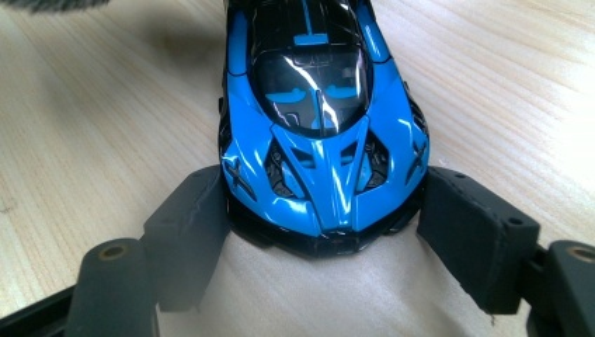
Input: I want to know how far the blue toy car at (320, 132) is from the camera. Report lengths in centimetres. Leave out the unit.
Output: 8.4
Input: So how far away from us is the spot at (345, 31) in this picture? Report lengths in centimetres. Leave out the unit.
Output: 9.2
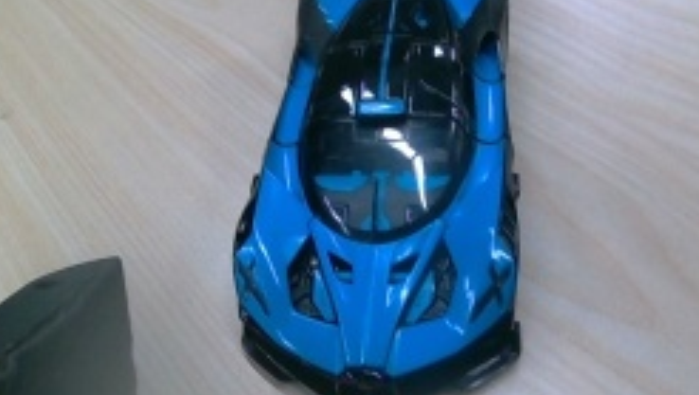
Input: I want to know how far the car at (387, 169) is from the camera. Report lengths in centimetres. Leave out the unit.
Output: 15.1
Input: So how far away from us is the spot at (632, 154) in this picture? Report lengths in centimetres. Leave out the unit.
Output: 17.5
